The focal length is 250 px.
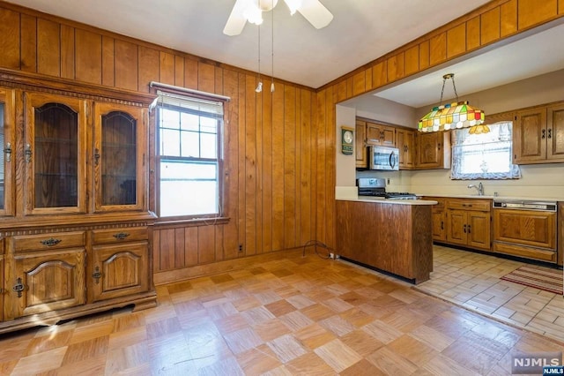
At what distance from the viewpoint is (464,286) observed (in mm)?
2736

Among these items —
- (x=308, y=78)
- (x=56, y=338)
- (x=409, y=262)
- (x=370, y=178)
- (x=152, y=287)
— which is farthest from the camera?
(x=370, y=178)

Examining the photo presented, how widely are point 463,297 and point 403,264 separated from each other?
60 centimetres

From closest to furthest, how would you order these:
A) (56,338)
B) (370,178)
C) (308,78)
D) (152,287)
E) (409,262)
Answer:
(56,338) → (152,287) → (409,262) → (308,78) → (370,178)

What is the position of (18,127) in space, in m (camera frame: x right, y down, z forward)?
(-2.02, -0.46, 1.90)

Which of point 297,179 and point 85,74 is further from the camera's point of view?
point 297,179

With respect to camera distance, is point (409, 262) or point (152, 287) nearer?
point (152, 287)

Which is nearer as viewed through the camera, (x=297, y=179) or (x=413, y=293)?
(x=413, y=293)

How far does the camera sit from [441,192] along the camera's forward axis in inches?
199

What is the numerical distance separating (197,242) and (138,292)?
88 cm

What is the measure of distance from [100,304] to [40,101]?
1711mm

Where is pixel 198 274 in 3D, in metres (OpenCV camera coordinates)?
(-1.02, 1.06, 3.04)

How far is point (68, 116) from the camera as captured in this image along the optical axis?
2092 millimetres

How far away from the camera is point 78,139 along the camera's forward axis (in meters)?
2.11

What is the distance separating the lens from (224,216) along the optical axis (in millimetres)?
3203

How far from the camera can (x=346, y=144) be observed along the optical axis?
3.77 metres

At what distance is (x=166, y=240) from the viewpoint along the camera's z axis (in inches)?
113

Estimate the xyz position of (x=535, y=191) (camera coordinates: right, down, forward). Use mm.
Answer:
(3934, 62, 3859)

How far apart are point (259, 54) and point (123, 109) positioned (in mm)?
1604

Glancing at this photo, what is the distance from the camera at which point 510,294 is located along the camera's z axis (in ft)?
8.29

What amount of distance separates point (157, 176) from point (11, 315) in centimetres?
156

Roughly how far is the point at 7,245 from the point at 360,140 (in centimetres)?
443

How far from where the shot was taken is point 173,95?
2865 millimetres
